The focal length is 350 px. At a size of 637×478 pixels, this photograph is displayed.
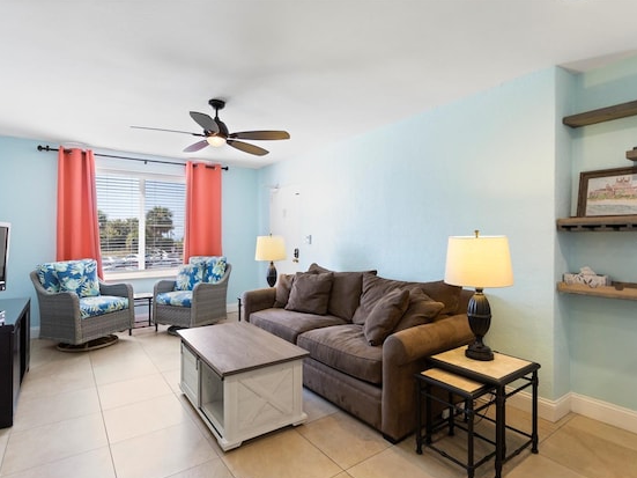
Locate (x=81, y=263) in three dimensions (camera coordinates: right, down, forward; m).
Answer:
(-2.86, 0.29, 4.15)

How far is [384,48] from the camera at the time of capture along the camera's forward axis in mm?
2237

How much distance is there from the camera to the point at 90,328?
12.3 feet

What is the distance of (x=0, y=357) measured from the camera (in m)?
2.23

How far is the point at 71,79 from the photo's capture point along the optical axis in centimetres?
260

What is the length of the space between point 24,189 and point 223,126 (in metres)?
3.18

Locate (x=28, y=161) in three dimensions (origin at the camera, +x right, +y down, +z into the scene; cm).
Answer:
(-364, -97, 430)

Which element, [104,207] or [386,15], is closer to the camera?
[386,15]

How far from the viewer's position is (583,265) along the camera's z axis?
2.59 m

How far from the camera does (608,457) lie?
2079 mm

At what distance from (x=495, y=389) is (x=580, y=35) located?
6.93ft

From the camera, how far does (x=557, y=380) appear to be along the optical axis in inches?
99.3

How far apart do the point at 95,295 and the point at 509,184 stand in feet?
15.0

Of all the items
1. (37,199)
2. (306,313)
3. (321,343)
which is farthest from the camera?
(37,199)

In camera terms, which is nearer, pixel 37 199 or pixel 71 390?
pixel 71 390

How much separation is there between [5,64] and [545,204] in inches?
154

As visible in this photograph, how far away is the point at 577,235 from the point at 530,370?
3.91 ft

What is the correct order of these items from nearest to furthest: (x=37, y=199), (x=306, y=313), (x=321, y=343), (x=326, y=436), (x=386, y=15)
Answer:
(x=386, y=15) < (x=326, y=436) < (x=321, y=343) < (x=306, y=313) < (x=37, y=199)

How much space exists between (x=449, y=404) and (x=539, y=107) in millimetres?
2142

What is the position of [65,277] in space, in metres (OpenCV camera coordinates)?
(-2.94, 0.44, 3.98)

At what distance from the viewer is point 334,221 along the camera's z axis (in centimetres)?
445

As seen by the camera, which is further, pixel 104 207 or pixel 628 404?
pixel 104 207

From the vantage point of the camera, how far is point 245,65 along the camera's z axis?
7.98ft
